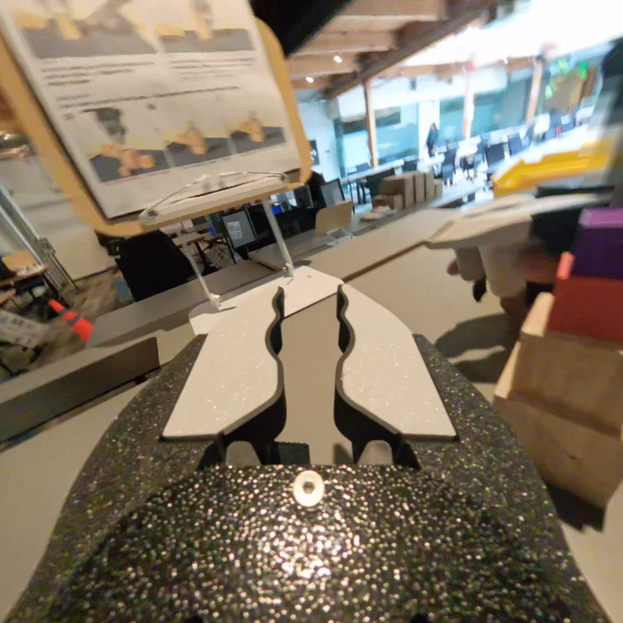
I want to know how far the instruction sheet located at (x=162, y=101) is from the camera. In mm, please. Reply in plain English. The distance from the camera to the instruction sheet located at (x=162, y=101) is 330 mm.
Give me the depth of the large plain wooden cube located at (x=556, y=448). In mm, please. Reply in plain English. The distance between the lens and the large plain wooden cube located at (x=556, y=448) is 127 mm.
Not the pixel distance, the real one: how far is the purple cube located at (x=600, y=242) from the red-orange cube located at (x=586, y=303) in mm? Reply in plain English. The estimated distance from the red-orange cube located at (x=586, y=303) to the purple cube located at (x=600, y=242) is 24 mm.
When you look at this photo, can you tell me which of the two, the grey table located at (x=397, y=269) or the red-orange cube located at (x=586, y=303), is positioned farther away from the camera that took it? Reply in plain English. In terms of distance to the camera, between the grey table located at (x=397, y=269) and the red-orange cube located at (x=586, y=303) the larger belongs to the grey table.
Seen from the camera, which is farther off, the purple cube located at (x=600, y=242) or pixel (x=10, y=361)? Reply in plain English. In this photo, of the purple cube located at (x=600, y=242) and pixel (x=10, y=361), the more distant one is pixel (x=10, y=361).
For the white stand located at (x=269, y=303) and pixel (x=0, y=103), whose distance to the camera is larger? Reply in plain English. Between the white stand located at (x=269, y=303) and pixel (x=0, y=103), the one lying at greater depth is pixel (x=0, y=103).
How far does pixel (x=139, y=93) lie from the point of view of this shot in mm? Reply in plain English. The estimated depth of pixel (x=139, y=93) from the camera is 318 mm.
Give me the range from the camera to pixel (x=117, y=20). In mm, please. Reply in plain English. Along the camera's viewing axis, pixel (x=117, y=20) is 307 mm out.
